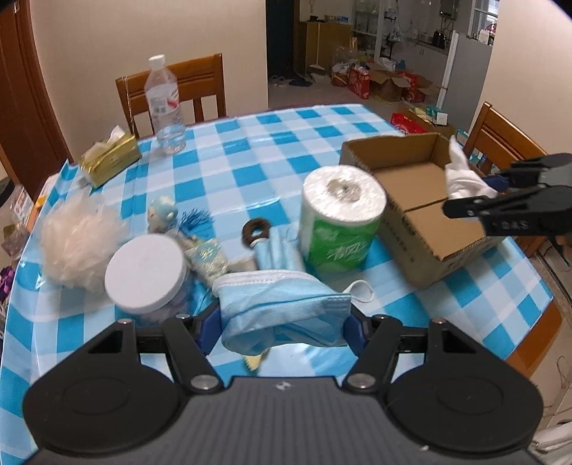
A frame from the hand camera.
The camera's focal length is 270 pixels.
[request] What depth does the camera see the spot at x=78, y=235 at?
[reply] 262 millimetres
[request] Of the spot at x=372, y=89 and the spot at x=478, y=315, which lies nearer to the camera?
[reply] the spot at x=478, y=315
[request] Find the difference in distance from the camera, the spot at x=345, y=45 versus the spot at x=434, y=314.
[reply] 2766 millimetres
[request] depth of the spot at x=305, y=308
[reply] 123 millimetres
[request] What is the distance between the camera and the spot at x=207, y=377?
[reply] 61 millimetres
